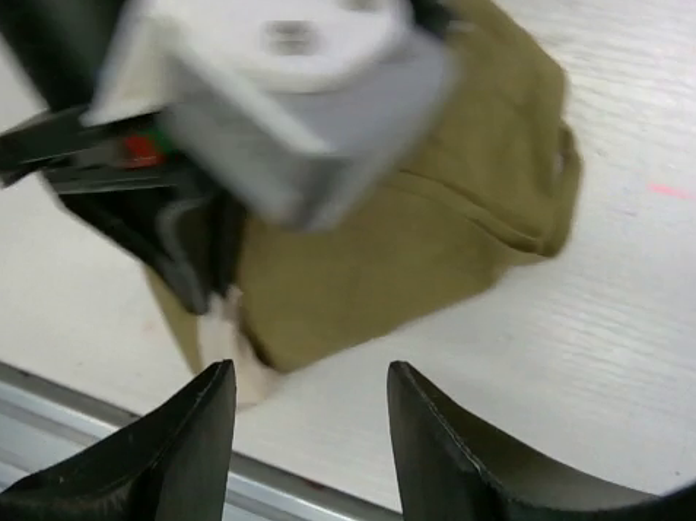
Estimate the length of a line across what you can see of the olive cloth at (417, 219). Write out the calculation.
Real span: about 16.9 cm
Endpoints: (279, 370), (559, 67)
Apparent span = sqrt((559 - 279)^2 + (370 - 67)^2) = 413 px
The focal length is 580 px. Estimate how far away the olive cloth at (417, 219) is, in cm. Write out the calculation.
Depth = focal length * real span / apparent span = 580 * 16.9 / 413 = 23.7 cm
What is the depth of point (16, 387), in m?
0.31
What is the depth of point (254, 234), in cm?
25.1
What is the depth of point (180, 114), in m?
0.12
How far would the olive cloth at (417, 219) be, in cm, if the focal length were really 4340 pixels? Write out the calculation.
Depth = focal length * real span / apparent span = 4340 * 16.9 / 413 = 177.6 cm
